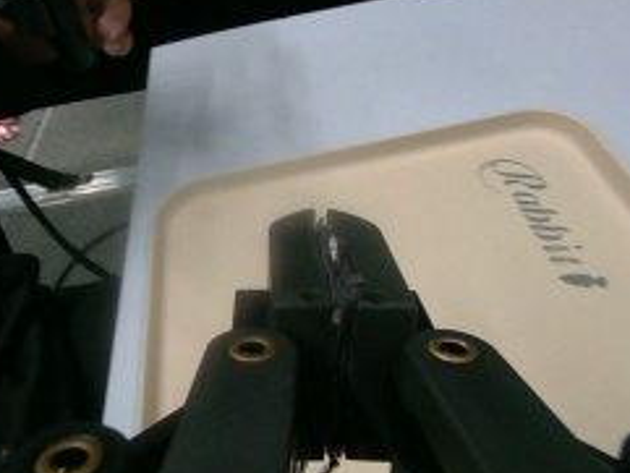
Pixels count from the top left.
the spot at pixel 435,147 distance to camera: 36.6 centimetres
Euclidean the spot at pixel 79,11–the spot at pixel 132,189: 102.1 centimetres
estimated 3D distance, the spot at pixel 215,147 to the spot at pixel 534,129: 21.1 centimetres
